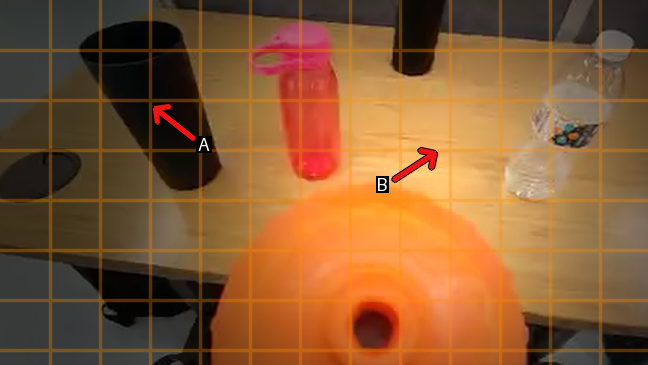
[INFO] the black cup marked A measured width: 78mm
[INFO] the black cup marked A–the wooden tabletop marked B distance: 331mm
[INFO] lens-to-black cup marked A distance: 341mm
